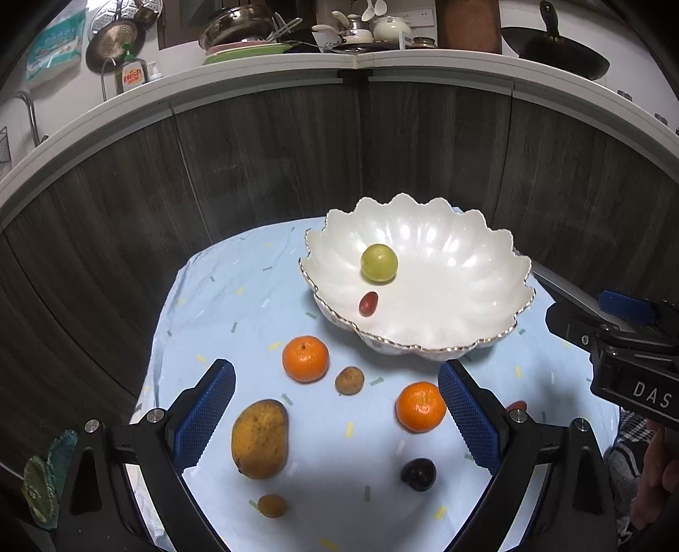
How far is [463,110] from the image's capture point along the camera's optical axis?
0.37 m

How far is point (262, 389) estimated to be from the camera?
0.24 metres

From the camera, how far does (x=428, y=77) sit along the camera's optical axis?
0.37 metres

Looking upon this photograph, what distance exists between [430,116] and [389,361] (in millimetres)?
488

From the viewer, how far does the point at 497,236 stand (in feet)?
1.02

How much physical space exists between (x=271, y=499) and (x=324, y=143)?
0.65m

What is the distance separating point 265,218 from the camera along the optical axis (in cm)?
55.3

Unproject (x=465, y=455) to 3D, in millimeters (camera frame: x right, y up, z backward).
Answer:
(113, -148, -175)

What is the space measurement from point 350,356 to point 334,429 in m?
0.08

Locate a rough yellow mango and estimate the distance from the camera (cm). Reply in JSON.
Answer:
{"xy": [260, 439], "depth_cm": 17.6}

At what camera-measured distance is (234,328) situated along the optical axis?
30.2 centimetres

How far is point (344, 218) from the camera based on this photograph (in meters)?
0.37

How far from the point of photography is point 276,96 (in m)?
0.41

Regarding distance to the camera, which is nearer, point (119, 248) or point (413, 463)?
point (413, 463)

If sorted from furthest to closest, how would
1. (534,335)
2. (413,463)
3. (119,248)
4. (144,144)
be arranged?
(119,248)
(144,144)
(534,335)
(413,463)

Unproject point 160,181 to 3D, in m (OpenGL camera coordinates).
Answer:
(-0.312, 0.188, -0.355)

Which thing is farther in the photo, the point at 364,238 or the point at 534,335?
the point at 364,238

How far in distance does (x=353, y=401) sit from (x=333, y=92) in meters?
0.62
